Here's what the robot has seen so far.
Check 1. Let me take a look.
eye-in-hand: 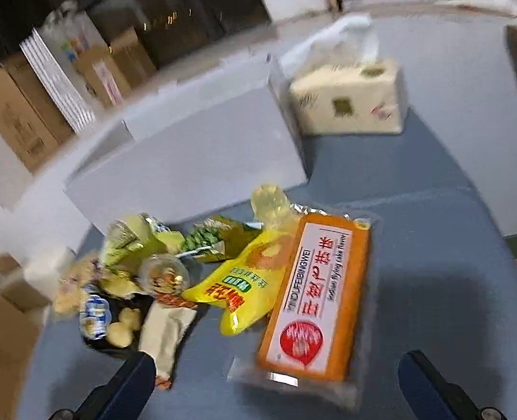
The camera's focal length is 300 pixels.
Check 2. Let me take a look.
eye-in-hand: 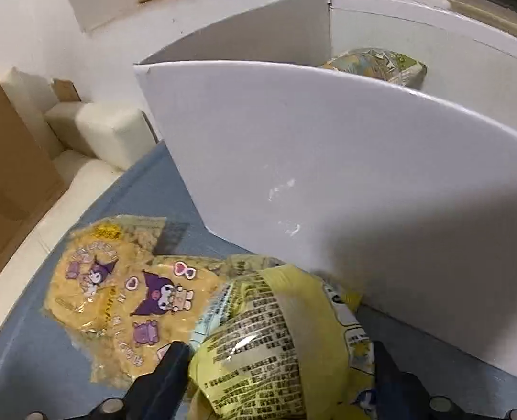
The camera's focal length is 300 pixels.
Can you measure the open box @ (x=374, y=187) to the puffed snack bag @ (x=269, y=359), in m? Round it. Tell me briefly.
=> Around 0.06 metres, point to point.
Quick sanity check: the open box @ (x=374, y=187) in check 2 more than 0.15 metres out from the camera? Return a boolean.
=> false
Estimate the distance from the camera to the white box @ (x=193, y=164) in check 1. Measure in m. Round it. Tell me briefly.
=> Looks like 0.30 metres.
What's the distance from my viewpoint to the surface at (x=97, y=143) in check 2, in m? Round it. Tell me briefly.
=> Roughly 0.74 metres.
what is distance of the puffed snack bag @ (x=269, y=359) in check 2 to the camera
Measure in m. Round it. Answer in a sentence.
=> Its depth is about 0.08 metres.
